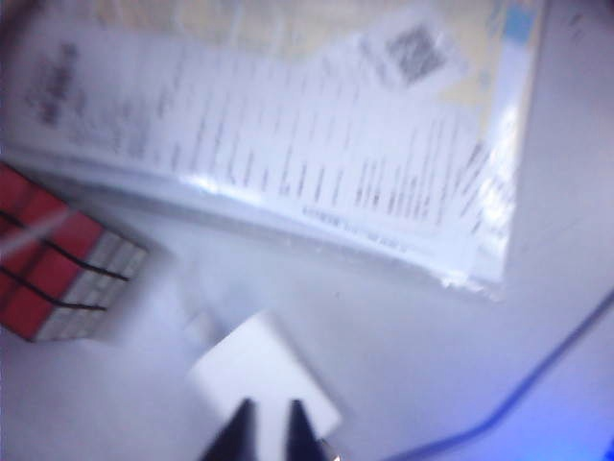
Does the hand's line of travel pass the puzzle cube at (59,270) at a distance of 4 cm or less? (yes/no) No
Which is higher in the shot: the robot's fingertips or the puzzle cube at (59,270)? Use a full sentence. In the shot, the puzzle cube at (59,270) appears higher than the robot's fingertips.
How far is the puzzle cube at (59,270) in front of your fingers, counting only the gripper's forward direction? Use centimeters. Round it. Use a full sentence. Ignoring sideways offset, the puzzle cube at (59,270) is ahead of the fingertips along the approach axis by 9 cm.
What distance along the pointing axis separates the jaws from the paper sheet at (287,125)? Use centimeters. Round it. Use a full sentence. The remaining forward travel before the fingers are even with the paper sheet at (287,125) is 19 cm.
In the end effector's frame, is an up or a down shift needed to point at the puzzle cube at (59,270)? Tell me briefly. Move down.
